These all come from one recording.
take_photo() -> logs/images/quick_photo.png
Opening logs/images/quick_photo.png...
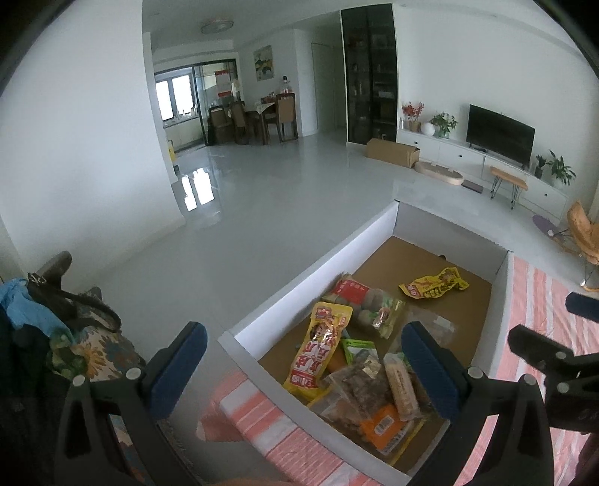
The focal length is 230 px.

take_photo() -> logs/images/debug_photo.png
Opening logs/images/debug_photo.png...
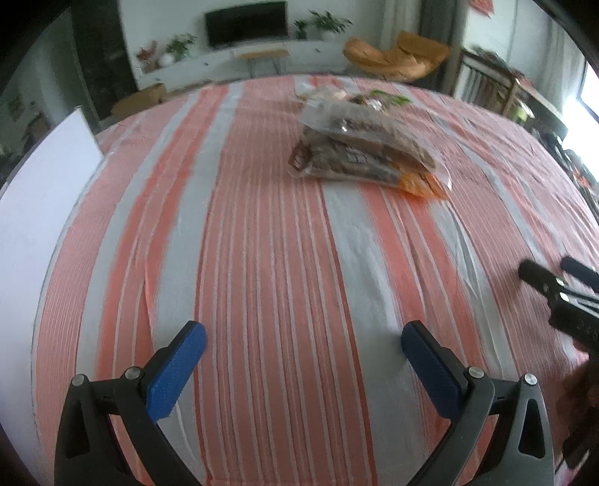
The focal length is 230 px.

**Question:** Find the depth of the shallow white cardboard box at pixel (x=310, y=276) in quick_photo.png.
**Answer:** That's 34.6 cm.

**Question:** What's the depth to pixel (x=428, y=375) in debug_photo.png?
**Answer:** It's 7.5 cm away.

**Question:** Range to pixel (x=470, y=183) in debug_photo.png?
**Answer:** I'd say 17.4 cm.

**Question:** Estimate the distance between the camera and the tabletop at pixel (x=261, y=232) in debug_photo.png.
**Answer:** That's 14.4 cm.

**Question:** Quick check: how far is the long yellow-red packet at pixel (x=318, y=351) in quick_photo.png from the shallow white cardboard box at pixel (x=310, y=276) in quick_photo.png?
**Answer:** Estimated: 11.2 cm.

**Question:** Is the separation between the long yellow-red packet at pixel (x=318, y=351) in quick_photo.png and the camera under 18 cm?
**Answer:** no

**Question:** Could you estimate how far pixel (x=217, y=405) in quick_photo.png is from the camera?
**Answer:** It's about 28.4 cm away.

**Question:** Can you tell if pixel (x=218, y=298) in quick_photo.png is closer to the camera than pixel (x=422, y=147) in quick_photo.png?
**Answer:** yes

